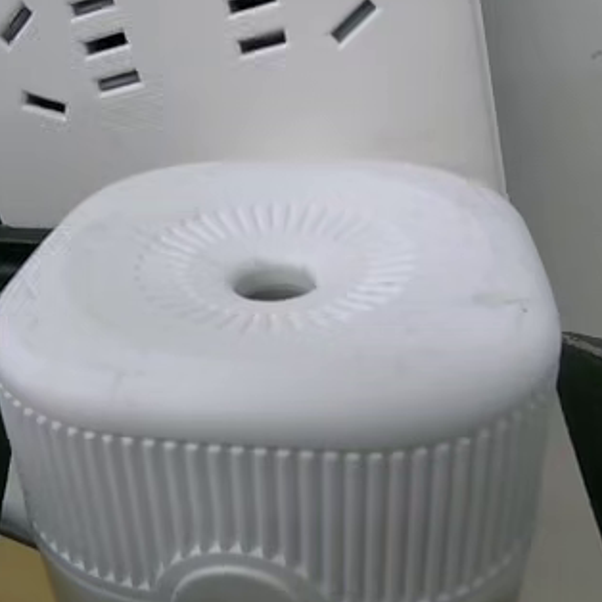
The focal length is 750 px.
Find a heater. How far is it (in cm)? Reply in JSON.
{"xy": [273, 403], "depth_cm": 6.5}
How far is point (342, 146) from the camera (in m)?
0.114
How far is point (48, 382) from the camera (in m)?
0.071
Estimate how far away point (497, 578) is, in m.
0.074
